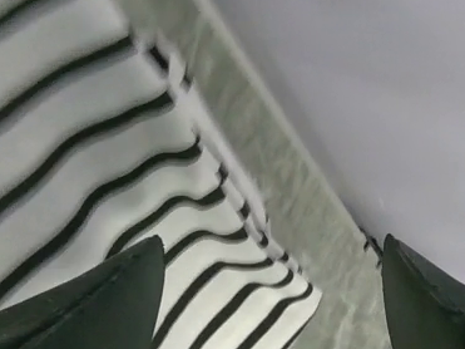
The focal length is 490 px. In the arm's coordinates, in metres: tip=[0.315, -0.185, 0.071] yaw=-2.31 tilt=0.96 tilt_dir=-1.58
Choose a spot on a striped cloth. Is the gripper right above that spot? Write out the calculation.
Striped cloth: at (40, 147)
Going straight down, the gripper lands at: (165, 208)
Offset right in the image ≈ -0.045 m
Offset up in the image ≈ 0.031 m
Image right, in the arm's axes = (cos(yaw), sin(yaw)) = (cos(-2.31), sin(-2.31)) = (-0.674, -0.739)
Image up, in the arm's axes = (-sin(yaw), cos(yaw)) = (0.739, -0.674)
Move = offset right * image right + offset up * image up = -0.045 * (-0.674, -0.739) + 0.031 * (0.739, -0.674) = (0.053, 0.012) m
New position = tip + move = (0.315, -0.185) + (0.053, 0.012) = (0.368, -0.173) m
Distance to move = sqrt(0.053^2 + 0.012^2) = 0.054 m
Lined up (within 0.02 m)? 0.054 >= 0.02, so no
